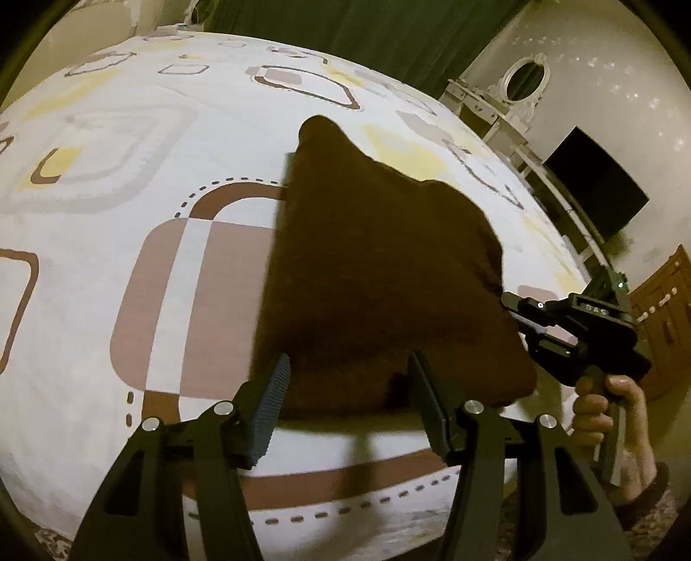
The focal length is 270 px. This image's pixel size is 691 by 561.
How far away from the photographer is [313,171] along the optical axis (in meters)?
0.189

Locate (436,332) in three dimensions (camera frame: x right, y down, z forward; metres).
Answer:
(0.054, 0.025, 0.155)

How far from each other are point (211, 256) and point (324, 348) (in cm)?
8.8

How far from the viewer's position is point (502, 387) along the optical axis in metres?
0.154

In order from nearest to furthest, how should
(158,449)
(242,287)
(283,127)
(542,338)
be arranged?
(158,449), (242,287), (542,338), (283,127)

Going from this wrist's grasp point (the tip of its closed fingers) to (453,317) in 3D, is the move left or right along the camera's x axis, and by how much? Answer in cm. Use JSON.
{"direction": "right", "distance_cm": 6.9}

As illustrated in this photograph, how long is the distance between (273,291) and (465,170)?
54.6 cm

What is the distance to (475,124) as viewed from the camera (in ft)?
5.958

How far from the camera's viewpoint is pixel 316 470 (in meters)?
0.106

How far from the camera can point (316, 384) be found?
120 millimetres

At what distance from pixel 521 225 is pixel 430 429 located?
0.560 m

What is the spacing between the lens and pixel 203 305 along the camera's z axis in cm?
12.9

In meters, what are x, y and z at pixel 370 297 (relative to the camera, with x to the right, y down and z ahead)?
(0.012, 0.004, 0.145)

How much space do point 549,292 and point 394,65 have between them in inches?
104.09

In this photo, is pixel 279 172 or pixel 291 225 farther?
pixel 279 172

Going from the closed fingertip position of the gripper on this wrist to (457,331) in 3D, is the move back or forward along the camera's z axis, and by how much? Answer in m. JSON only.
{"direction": "forward", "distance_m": 0.032}

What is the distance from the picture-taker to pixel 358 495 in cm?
10.5

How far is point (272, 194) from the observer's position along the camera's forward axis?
19.8cm

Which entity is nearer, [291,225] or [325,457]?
[325,457]

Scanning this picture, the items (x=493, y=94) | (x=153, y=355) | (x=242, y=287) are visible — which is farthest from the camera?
(x=493, y=94)

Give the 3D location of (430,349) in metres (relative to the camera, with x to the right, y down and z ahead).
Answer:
(0.048, 0.034, 0.148)

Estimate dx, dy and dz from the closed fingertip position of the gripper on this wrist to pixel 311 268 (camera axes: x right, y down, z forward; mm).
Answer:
(-20, -47, 13)

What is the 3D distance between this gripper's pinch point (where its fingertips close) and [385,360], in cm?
2.1

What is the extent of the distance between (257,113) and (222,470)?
38.3 centimetres

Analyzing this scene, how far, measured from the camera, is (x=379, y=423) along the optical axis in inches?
5.27

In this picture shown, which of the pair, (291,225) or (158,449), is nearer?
(158,449)

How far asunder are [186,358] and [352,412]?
0.283ft
